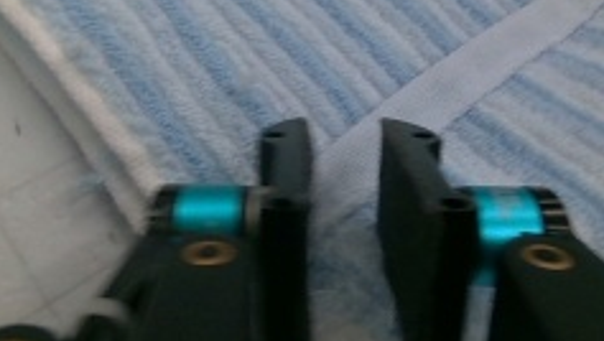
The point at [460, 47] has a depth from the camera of 148 millimetres.
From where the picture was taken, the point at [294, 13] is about 133 millimetres away.
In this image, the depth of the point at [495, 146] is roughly 125 millimetres.
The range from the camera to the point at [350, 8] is 143 millimetres.
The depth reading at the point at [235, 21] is 123 millimetres.
